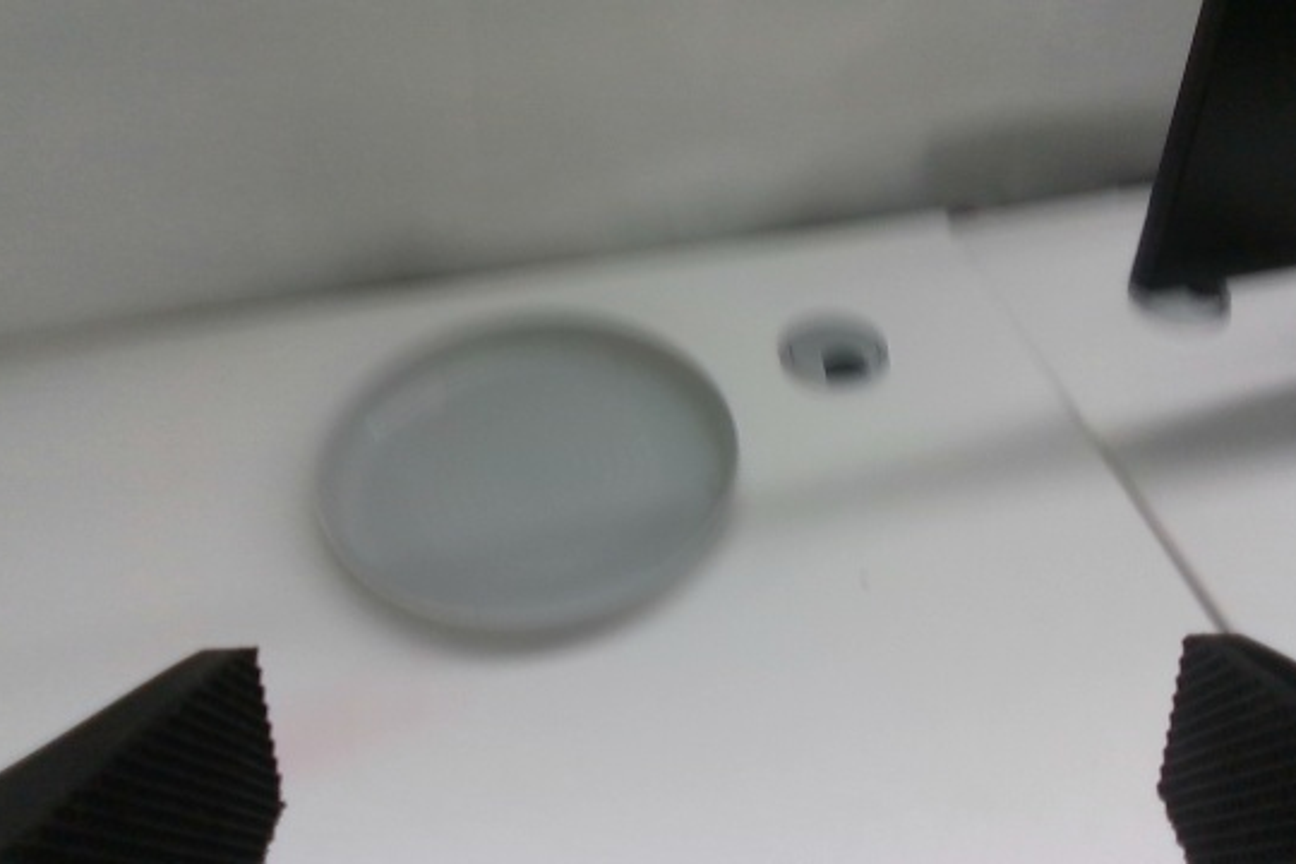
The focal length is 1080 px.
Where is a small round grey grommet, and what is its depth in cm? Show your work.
Position in the image: (831, 346)
Opposite edges: (781, 351), (886, 351)
Span in the image = 886 - 781 = 105 px
Actual span: about 5.4 cm
Depth = focal length * actual span / span in the image = 1080 * 5.4 / 105 = 55.5 cm
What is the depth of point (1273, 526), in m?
0.484
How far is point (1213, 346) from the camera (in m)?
0.563
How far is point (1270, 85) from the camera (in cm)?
39.2
